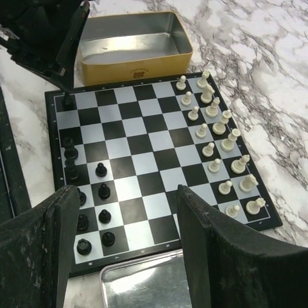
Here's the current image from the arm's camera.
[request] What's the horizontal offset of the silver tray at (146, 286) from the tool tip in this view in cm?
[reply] right 1.7
